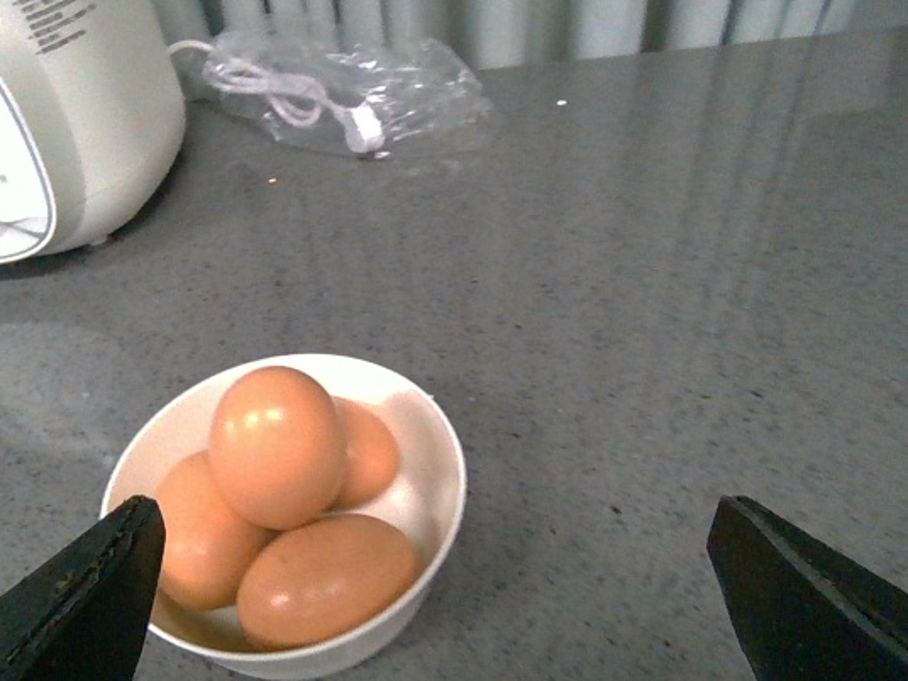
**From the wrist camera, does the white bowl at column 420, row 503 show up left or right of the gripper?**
Right

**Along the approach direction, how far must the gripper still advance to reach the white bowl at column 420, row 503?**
About 4.2 in

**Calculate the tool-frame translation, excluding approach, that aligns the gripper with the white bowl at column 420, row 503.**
Right: 0.4 in; down: 3.7 in

